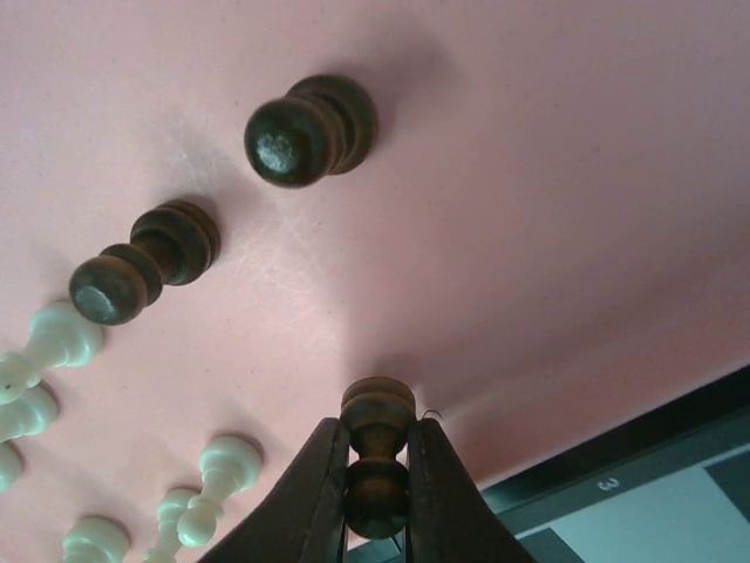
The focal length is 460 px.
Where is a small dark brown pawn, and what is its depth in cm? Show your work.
Pixel: (176, 241)
Endpoints: (75, 306), (211, 220)
Apparent size = √((211 - 75)² + (306 - 220)²) = 161 px
Actual size ≈ 2.8 cm
Depth = focal length · actual size / apparent size = 460 · 2.8 / 161 = 8.0 cm
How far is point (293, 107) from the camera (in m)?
0.055
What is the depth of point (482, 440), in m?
0.099
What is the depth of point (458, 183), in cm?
8.0
